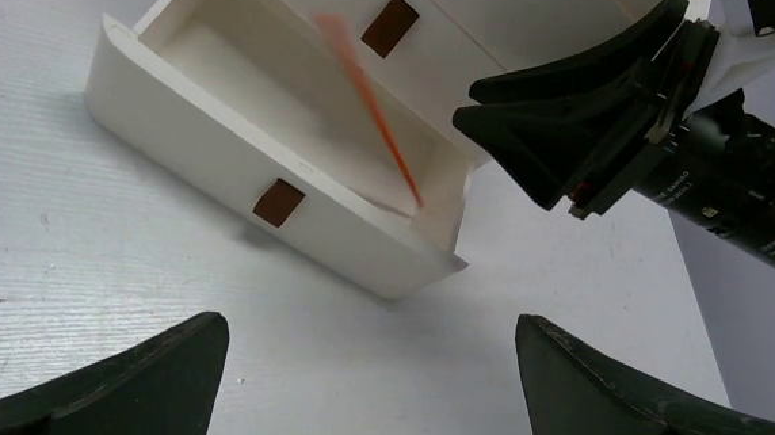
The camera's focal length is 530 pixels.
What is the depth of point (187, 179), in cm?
35.6
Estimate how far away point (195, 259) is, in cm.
34.6
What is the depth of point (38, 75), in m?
0.325
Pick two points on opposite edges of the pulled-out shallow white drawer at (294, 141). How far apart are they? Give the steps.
Actual size ≈ 24.5 cm
Edges: (141, 20), (458, 270)
Apparent size = sqrt((458 - 141)^2 + (270 - 20)^2) = 404 px
